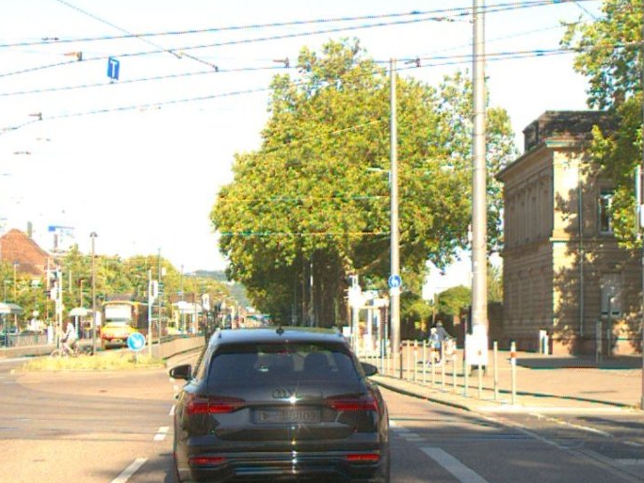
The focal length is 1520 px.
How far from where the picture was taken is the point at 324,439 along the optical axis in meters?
12.0

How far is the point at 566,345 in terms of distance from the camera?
72832 millimetres

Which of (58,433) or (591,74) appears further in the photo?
(591,74)

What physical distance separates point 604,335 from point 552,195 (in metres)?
6.95

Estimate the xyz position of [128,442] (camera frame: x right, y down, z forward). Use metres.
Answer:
(-2.39, 2.37, 18.68)

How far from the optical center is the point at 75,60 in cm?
2270

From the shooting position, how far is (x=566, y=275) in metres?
73.1

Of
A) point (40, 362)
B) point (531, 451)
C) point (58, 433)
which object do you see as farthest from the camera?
point (40, 362)

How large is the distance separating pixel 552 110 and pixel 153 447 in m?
64.0

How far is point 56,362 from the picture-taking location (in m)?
51.7

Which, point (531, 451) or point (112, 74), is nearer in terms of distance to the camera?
point (531, 451)

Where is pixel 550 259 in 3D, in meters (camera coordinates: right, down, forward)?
(11.05, 0.85, 73.66)

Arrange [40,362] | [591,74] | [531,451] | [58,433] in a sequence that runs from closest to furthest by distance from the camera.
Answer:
[531,451], [58,433], [40,362], [591,74]

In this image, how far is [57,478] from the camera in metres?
14.5

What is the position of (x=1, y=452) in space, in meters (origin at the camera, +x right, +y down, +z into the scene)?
(-3.73, 2.34, 17.62)

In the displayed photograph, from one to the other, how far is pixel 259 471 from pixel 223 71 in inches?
509

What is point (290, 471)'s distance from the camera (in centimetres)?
1194

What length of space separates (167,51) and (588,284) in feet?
176

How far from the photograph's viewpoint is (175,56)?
74.8 ft

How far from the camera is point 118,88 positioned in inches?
993

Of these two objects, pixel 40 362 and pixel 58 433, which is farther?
pixel 40 362

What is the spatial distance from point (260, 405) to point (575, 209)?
206ft

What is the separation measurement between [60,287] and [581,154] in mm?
27428
